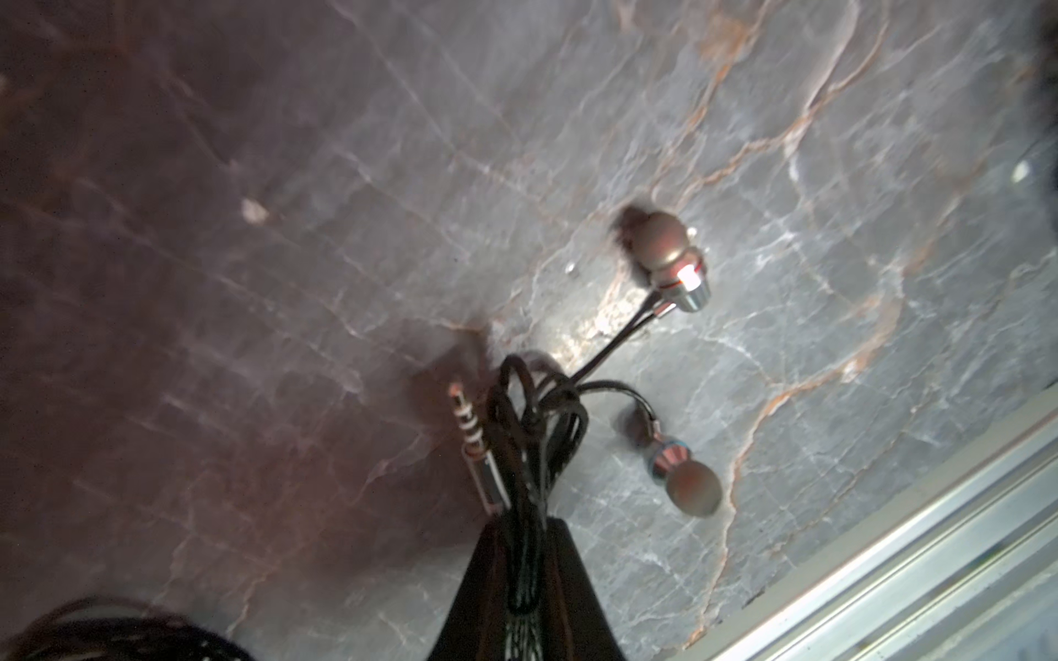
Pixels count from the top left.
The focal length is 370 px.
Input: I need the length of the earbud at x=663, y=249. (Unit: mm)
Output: 25 mm
